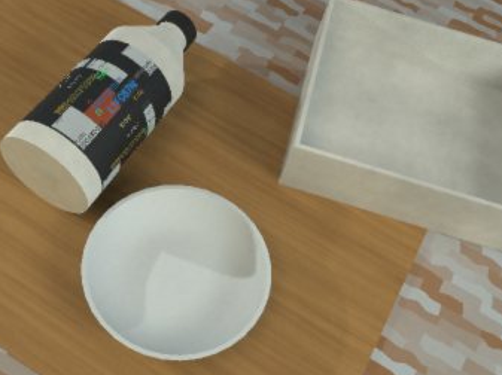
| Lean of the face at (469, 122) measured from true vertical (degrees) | 90 |
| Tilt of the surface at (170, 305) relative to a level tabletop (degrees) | 0 |
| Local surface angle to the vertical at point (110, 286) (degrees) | 58 |
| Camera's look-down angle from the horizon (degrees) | 56 |
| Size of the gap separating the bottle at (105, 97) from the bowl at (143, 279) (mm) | 10 |
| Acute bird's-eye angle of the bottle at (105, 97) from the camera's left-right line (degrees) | 63 |
